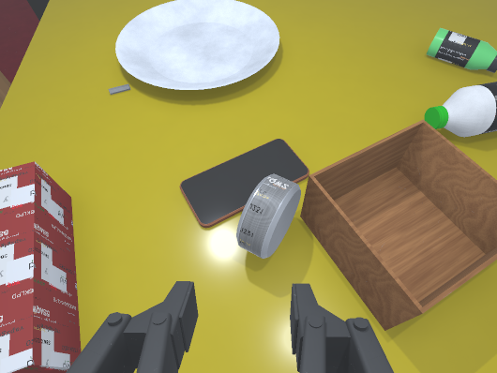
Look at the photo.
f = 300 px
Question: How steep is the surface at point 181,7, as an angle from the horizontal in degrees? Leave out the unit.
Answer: 28

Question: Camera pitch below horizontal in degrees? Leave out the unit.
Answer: 55

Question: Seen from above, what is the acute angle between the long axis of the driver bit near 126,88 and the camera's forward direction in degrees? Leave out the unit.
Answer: 71

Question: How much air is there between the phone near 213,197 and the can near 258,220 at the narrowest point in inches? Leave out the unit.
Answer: 0.6

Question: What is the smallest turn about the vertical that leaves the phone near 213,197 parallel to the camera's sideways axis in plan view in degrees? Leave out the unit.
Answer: 29

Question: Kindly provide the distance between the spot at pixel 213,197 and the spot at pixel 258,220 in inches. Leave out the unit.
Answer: 4.4

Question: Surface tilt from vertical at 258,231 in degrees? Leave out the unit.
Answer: 39

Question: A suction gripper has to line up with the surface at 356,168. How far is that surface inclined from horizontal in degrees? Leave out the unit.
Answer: 90

